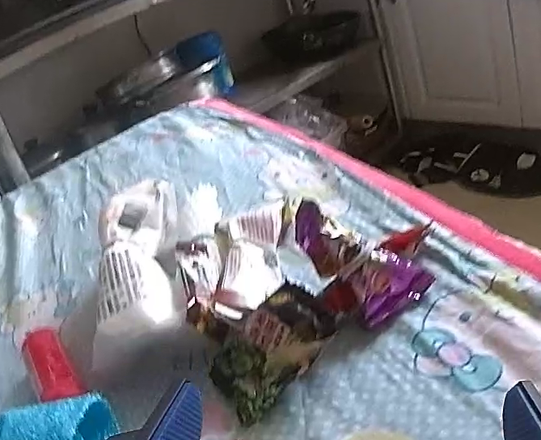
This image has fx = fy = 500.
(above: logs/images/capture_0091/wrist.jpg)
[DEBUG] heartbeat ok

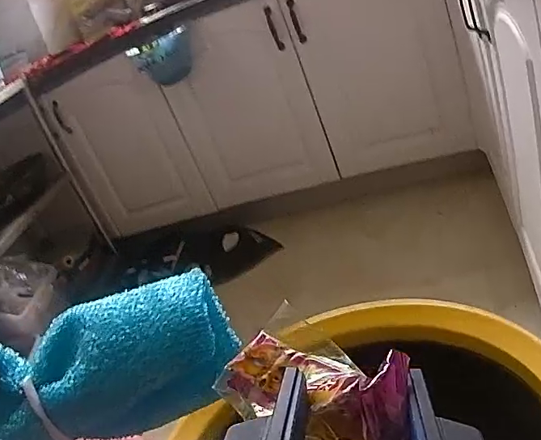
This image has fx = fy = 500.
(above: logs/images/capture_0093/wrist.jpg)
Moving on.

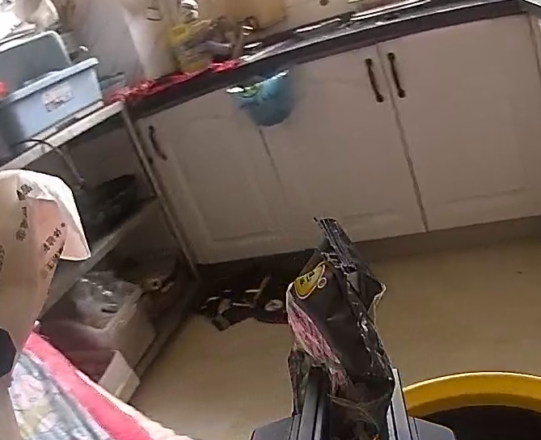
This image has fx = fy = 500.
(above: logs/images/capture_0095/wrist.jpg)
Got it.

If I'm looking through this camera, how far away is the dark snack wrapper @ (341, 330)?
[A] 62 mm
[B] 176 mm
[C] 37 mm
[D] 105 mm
[D]
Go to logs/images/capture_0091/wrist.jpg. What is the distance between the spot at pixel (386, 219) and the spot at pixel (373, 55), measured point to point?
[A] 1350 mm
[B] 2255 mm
[A]
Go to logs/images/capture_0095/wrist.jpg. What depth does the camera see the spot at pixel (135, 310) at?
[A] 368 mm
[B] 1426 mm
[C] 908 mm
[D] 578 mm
[B]
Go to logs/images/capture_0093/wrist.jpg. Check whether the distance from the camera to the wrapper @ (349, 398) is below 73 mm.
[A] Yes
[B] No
[B]
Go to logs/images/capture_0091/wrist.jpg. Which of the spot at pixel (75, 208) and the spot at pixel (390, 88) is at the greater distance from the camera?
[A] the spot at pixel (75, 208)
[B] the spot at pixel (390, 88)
[B]
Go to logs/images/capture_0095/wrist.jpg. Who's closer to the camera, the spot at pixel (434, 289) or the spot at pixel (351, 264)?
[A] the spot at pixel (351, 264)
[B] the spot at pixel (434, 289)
[A]
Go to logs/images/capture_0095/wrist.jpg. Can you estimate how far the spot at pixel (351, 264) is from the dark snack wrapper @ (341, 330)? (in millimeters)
15 mm
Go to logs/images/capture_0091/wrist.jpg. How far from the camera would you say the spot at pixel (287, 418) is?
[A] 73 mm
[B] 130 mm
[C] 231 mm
[C]
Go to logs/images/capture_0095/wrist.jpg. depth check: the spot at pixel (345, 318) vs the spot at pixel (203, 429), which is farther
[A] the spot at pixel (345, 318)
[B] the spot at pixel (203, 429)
[B]
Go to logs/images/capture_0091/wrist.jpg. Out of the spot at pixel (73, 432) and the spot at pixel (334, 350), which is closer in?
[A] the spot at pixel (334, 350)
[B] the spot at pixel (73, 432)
[B]
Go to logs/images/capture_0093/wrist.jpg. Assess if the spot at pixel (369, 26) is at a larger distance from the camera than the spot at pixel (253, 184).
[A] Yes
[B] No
[B]
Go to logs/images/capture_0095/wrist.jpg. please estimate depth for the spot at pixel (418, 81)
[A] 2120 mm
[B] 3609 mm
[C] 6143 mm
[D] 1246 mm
[D]
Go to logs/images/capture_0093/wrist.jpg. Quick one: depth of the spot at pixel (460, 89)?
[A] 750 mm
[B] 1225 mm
[B]
